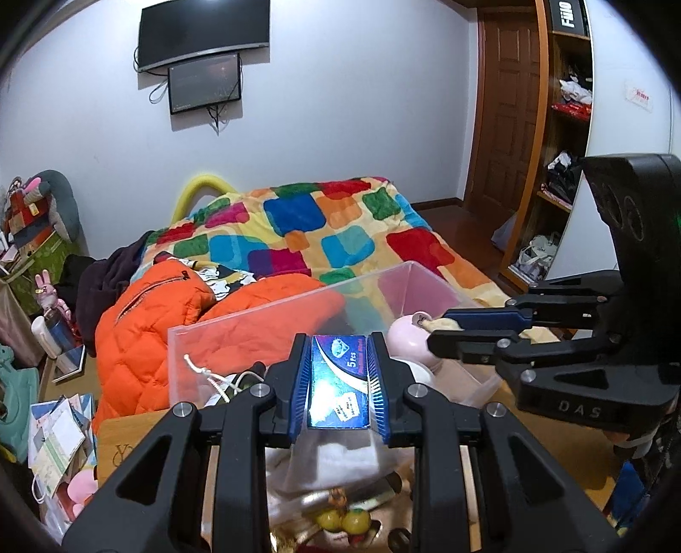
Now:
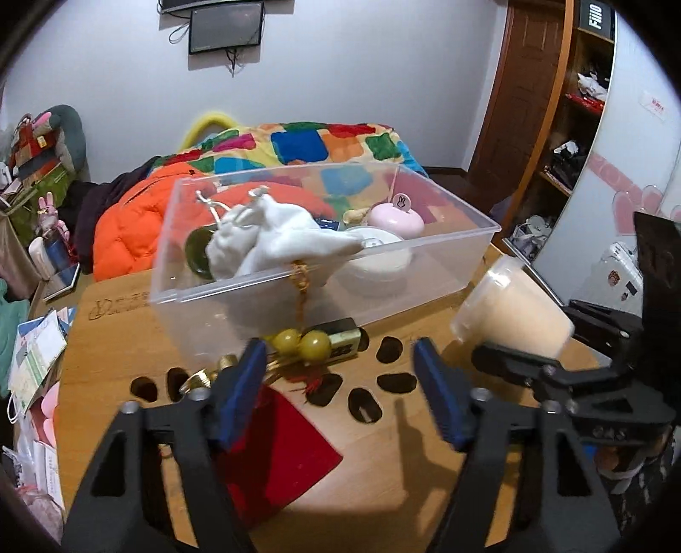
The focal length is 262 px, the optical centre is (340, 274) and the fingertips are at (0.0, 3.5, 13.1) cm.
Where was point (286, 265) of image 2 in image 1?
[324, 490]
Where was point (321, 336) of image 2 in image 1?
[361, 517]
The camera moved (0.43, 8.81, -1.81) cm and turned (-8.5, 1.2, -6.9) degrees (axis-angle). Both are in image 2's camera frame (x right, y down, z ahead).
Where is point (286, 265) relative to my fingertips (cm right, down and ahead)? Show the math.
Same point in image 1: (324, 490)
Lens distortion: too large to triangulate
Depth ≈ 12.2 cm
Right of the camera = (x - centre x) · depth / focal length = (286 - 340) · 12.2 / 262 = -2.5 cm
Down from the camera = (y - centre y) · depth / focal length = (265 - 274) · 12.2 / 262 = -0.4 cm
Offset = (right, down, depth) - fingertips = (-2.5, -0.4, 12.2) - (0.0, 3.5, 13.1) = (-2.5, -3.9, -0.9) cm
Between the fingers? no
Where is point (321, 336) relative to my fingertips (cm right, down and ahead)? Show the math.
Same point in image 1: (361, 517)
Lens distortion: too large to triangulate
Depth ≈ 13.8 cm
Right of the camera = (x - centre x) · depth / focal length = (321 - 340) · 13.8 / 262 = -1.0 cm
Down from the camera = (y - centre y) · depth / focal length = (336 - 274) · 13.8 / 262 = 3.3 cm
Offset = (right, down, depth) - fingertips = (-1.0, 3.3, 13.8) - (0.0, 3.5, 13.1) = (-1.0, -0.2, 0.7) cm
Between the fingers? maybe
